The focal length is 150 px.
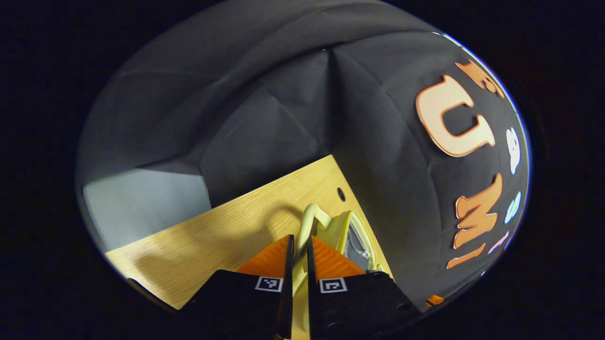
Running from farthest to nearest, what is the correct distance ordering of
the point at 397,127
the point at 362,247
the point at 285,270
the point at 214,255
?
the point at 397,127 > the point at 362,247 > the point at 214,255 > the point at 285,270

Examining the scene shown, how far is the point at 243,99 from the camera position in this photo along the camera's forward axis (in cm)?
52.6

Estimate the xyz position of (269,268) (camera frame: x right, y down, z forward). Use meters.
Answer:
(-0.021, 0.070, 0.078)

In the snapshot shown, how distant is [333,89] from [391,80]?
24.8 centimetres

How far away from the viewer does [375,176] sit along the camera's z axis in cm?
56.5

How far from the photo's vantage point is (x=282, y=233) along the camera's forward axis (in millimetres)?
216

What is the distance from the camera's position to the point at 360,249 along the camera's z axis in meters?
0.294

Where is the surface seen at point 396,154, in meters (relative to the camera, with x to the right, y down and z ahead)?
(0.361, -0.080, 0.494)

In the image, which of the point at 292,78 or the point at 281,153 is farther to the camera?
the point at 281,153

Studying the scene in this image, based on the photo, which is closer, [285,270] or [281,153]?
[285,270]

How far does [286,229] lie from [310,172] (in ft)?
0.702

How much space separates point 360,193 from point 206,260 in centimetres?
62.8

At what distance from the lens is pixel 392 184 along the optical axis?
0.529 meters

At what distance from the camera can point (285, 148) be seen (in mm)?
680

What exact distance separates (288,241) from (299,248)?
0.049 feet

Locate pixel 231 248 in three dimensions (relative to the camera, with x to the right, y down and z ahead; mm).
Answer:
(-81, 99, 141)

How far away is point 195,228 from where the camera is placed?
12.2 centimetres

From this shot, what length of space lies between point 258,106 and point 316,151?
1.157 ft

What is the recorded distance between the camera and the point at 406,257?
1.746 feet

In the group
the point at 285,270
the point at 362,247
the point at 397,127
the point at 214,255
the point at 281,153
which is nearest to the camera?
the point at 285,270

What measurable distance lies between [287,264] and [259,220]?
0.399 ft

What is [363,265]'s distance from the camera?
0.899ft

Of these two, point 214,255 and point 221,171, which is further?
point 221,171
